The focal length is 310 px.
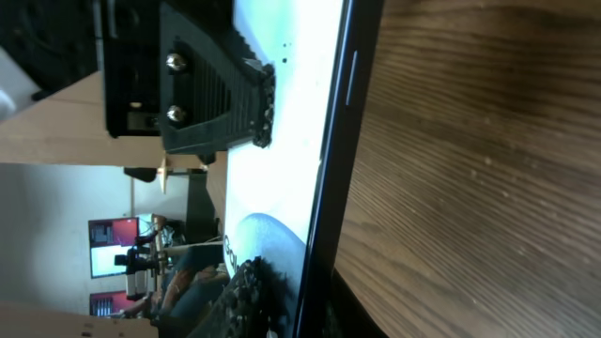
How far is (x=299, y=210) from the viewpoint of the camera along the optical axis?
70 millimetres

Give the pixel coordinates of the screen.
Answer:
(281, 112)

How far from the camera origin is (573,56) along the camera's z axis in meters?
0.137

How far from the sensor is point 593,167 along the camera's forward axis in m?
0.130

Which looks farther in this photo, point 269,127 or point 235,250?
point 235,250

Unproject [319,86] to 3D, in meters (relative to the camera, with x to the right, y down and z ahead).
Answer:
(0.004, -0.016, 0.061)

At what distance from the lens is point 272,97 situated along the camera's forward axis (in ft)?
0.267

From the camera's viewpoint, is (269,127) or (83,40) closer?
(269,127)

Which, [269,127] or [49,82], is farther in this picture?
[49,82]

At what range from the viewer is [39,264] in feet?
10.261

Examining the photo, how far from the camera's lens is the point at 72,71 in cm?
18.0

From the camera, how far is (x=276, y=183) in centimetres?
8.1

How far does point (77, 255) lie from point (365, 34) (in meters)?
4.078

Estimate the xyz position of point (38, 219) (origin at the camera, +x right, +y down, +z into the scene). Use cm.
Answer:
(-260.9, 51.7, 302.9)

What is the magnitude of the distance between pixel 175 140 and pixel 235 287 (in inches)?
2.95

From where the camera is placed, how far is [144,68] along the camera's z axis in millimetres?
137

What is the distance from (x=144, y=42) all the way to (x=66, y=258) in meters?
4.023

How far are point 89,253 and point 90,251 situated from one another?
1.7 cm
